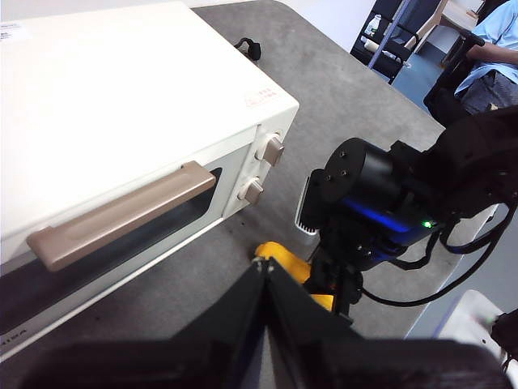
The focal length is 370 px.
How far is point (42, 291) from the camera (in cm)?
29.0
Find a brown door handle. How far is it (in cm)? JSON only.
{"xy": [60, 245], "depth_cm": 22.9}
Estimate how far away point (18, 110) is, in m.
0.27
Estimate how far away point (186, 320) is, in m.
0.42
